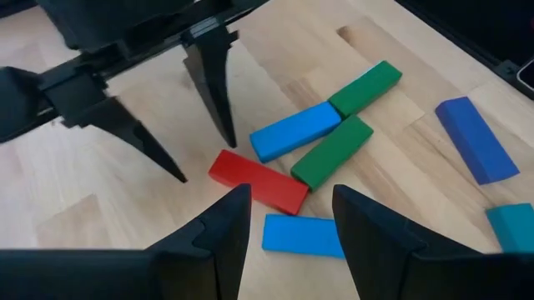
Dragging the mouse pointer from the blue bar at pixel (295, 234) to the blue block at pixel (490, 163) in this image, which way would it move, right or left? Right.
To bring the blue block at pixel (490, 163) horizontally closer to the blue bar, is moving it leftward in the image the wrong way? No.
